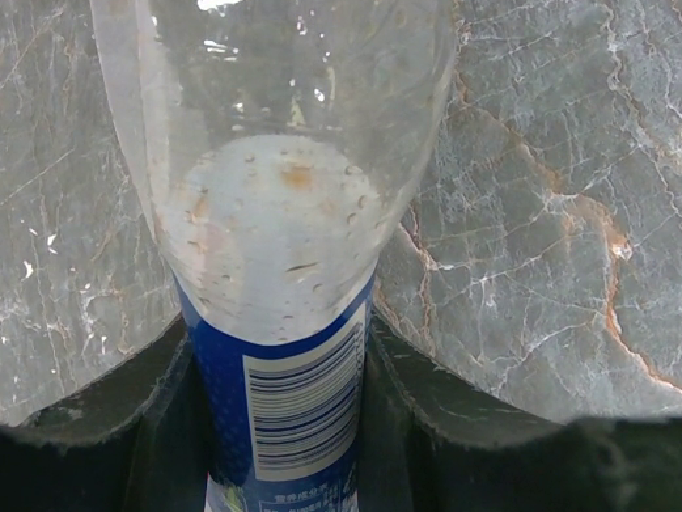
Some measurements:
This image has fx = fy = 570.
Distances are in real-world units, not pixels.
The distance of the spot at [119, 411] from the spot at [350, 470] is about 0.056 m.
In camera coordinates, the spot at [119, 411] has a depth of 0.075 m.
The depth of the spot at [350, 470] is 0.116 m.
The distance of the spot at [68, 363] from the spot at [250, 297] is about 0.265 m.
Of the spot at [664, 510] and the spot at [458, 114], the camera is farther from the spot at [458, 114].
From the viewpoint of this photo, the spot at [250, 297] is 0.081 m away.
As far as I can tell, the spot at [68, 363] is 0.302 m from the camera.
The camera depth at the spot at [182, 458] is 0.091 m.
